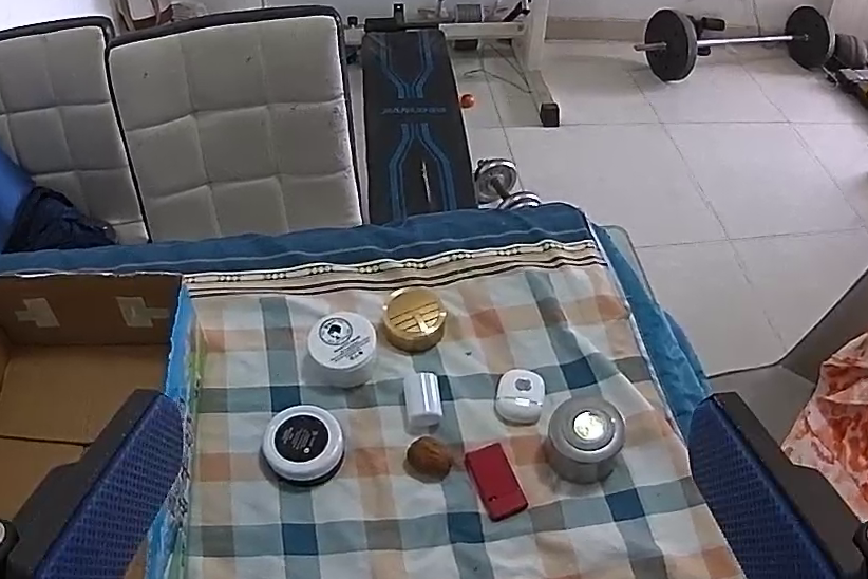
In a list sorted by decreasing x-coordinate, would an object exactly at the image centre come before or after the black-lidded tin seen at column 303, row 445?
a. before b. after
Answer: a
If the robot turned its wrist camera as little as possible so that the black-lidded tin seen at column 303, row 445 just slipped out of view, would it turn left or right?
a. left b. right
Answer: b
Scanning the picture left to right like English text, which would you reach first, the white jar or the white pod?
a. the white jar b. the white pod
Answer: a
